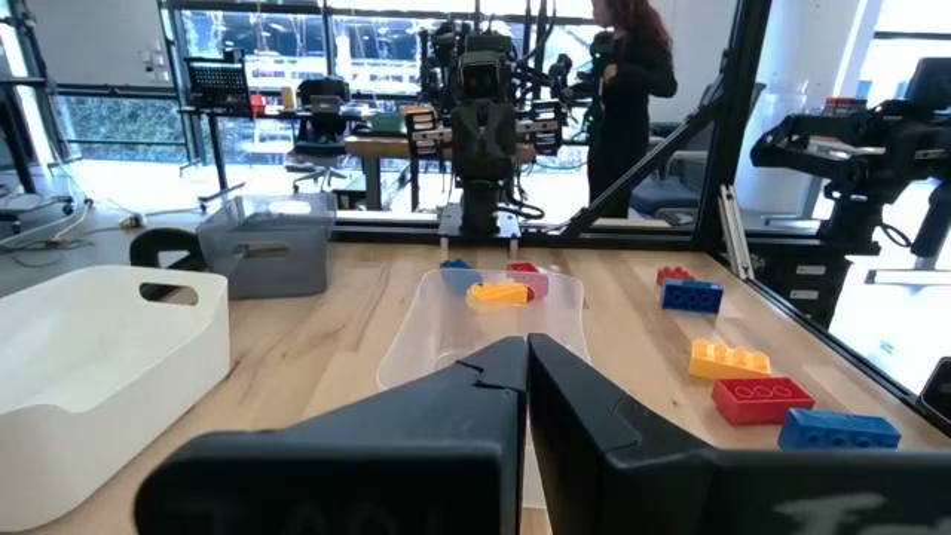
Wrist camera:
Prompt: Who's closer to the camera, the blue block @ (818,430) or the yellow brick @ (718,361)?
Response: the blue block

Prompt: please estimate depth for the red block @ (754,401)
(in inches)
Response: 14.7 in

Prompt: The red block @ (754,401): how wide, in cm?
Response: 3.6 cm

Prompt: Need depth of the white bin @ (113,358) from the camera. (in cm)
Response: 41.4 cm

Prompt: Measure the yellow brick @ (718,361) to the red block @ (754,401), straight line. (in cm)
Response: 6.2 cm

